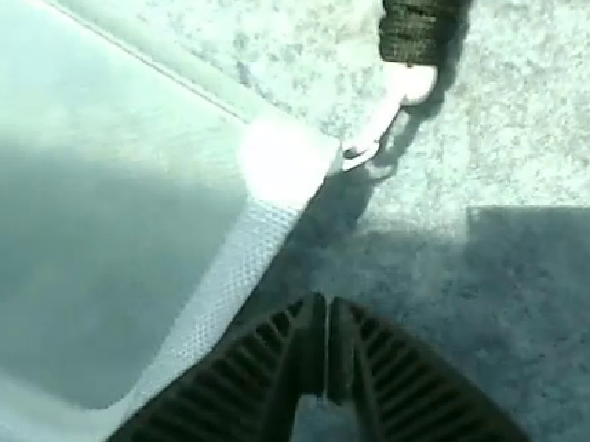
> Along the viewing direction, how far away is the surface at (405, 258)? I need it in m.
0.164 meters
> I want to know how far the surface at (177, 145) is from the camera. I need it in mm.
160 millimeters
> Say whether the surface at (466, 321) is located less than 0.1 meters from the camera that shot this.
no
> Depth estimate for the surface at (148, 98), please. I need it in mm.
156 millimeters
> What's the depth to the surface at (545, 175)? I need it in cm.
14.9 centimeters
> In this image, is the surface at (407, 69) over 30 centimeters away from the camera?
no
